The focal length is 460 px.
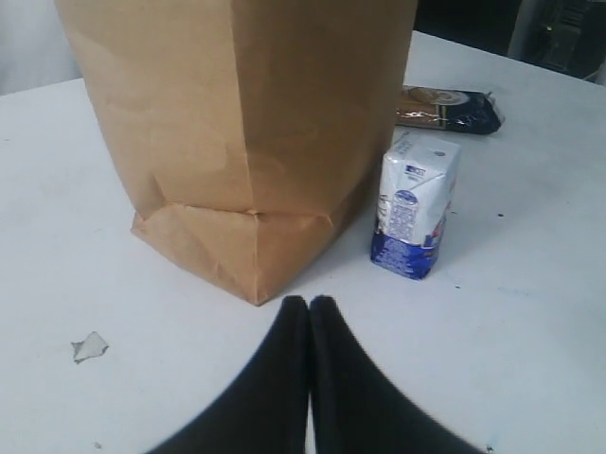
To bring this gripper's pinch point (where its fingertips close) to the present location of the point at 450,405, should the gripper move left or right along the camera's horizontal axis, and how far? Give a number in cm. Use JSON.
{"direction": "right", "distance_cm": 8.4}

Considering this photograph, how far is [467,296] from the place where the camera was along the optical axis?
34.2 cm

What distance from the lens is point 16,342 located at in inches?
11.51

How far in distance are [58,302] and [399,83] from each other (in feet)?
0.919

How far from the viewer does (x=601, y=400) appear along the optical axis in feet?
0.904

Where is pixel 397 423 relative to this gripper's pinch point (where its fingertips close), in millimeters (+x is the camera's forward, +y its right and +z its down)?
(-54, 12, -1)

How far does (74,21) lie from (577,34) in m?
2.953

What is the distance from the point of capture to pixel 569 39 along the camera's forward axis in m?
2.609

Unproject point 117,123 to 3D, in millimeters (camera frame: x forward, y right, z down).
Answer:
(297, -116, -52)

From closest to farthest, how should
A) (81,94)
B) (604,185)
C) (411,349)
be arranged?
(411,349), (604,185), (81,94)

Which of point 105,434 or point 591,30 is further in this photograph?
point 591,30

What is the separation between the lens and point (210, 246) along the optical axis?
12.55 inches

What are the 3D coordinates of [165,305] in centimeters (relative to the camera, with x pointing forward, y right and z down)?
(32.1, -9.4, 6.9)

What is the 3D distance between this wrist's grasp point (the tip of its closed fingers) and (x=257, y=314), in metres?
0.206

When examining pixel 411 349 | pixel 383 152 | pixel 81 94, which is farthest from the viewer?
pixel 81 94

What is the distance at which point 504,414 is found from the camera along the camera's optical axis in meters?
0.267

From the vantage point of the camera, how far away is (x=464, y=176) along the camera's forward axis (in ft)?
1.590

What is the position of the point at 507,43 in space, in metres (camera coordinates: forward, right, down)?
(2.764, 1.207, -0.956)

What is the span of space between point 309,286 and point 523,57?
290.9cm

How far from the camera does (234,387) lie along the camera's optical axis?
77 millimetres

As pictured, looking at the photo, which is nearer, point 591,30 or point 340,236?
point 340,236

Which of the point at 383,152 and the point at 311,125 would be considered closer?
the point at 311,125

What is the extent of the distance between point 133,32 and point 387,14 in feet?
0.468

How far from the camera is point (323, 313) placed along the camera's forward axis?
105 mm

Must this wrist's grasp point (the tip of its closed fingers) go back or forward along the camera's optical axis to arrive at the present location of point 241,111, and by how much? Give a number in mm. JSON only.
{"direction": "forward", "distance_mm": 125}

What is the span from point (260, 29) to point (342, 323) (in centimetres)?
16.4

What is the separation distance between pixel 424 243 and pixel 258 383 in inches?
10.75
